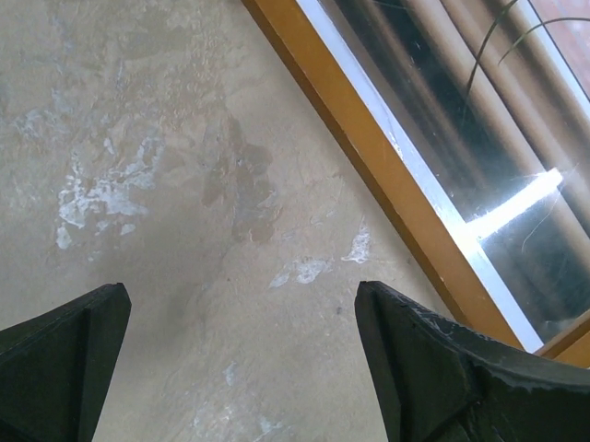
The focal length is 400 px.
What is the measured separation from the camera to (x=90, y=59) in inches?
8.13

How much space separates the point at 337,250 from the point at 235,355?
8.6 cm

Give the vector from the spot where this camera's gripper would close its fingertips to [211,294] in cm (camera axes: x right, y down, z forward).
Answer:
(-2.8, 1.5, 7.2)

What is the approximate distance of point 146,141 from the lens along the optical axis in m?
0.213

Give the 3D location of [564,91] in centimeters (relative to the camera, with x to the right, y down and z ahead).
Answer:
(19.1, -9.2, 29.6)

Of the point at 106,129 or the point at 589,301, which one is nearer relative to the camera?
the point at 106,129

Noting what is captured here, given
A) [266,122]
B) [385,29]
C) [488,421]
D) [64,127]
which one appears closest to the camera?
[488,421]

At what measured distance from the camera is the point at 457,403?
0.269ft

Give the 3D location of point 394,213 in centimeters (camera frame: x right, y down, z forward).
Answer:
(6.0, -0.5, 24.7)

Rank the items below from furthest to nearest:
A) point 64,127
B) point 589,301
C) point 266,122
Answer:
point 589,301 → point 266,122 → point 64,127

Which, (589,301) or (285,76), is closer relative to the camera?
(285,76)

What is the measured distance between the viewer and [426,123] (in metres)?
0.264

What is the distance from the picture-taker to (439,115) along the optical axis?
0.267 metres

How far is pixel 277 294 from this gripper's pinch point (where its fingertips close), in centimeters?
8.6

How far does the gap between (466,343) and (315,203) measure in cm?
15.8

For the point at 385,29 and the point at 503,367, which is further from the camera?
the point at 385,29

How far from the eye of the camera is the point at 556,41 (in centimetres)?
29.6

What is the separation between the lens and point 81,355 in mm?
105

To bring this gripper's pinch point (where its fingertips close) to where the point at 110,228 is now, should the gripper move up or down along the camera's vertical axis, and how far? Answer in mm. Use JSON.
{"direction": "up", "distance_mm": 22}

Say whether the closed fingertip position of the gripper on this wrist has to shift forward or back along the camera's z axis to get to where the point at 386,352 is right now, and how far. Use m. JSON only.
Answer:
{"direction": "back", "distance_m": 0.022}

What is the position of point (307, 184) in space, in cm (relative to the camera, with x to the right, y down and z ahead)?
(0.7, -2.2, 24.0)

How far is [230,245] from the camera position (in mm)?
224

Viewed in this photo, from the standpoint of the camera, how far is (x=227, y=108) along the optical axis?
0.228 m

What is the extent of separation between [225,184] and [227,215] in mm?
18

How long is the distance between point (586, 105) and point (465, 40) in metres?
0.104

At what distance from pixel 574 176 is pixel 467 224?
9.2 centimetres

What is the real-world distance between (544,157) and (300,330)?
20.7cm
